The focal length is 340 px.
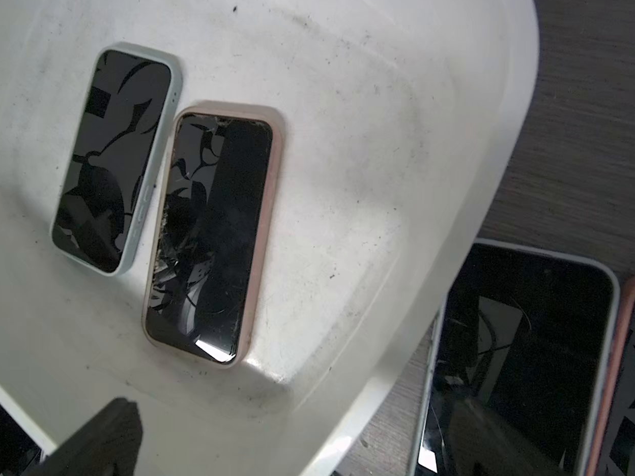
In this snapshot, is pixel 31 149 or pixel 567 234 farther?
pixel 31 149

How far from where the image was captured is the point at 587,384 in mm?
169

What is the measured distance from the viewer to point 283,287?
0.219 metres

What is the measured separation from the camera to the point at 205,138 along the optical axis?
220 millimetres

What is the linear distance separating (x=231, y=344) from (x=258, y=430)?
0.164ft

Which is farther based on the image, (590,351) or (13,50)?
(13,50)

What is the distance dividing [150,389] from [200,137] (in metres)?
0.155

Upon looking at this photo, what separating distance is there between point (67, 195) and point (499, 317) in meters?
0.300

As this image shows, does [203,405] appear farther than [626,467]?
Yes

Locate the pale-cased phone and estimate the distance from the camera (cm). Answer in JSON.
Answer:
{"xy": [114, 160], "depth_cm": 24.0}

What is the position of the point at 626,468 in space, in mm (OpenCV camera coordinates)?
(141, 98, 167)

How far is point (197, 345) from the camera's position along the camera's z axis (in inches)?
8.88

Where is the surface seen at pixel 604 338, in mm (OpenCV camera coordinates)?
(132, 43, 165)

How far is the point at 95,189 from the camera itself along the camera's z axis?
9.64 inches

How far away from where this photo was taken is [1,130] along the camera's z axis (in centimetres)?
26.8

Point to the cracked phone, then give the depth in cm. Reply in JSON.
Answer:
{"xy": [208, 234], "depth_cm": 22.1}

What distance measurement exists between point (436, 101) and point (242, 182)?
0.397 ft

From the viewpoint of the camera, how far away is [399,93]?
0.193 m

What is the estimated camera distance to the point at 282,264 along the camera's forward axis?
21.9 cm
